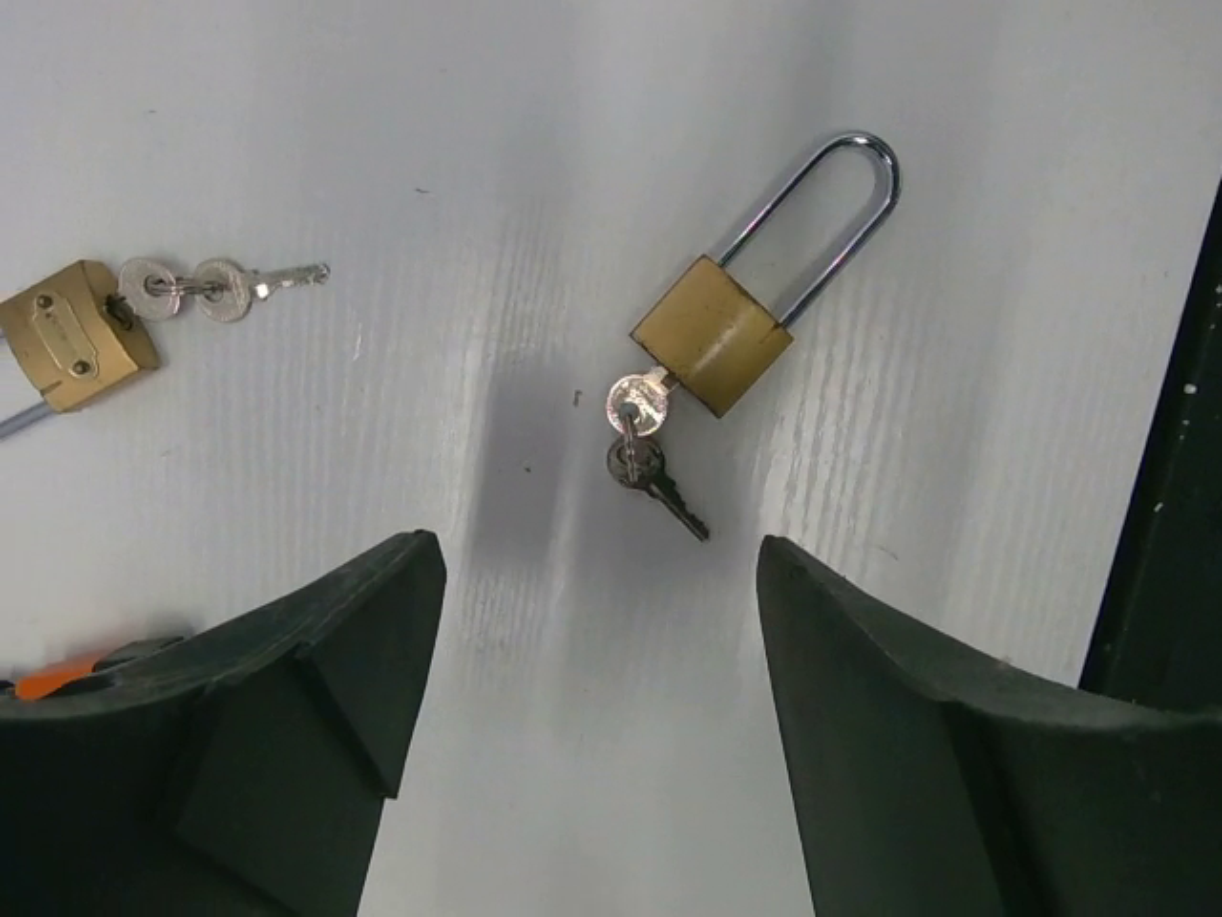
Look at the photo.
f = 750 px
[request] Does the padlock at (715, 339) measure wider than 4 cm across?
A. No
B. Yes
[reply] A.
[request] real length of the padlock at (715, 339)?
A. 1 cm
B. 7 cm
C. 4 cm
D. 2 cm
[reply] B.
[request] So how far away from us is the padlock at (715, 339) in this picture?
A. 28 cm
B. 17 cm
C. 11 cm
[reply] B.
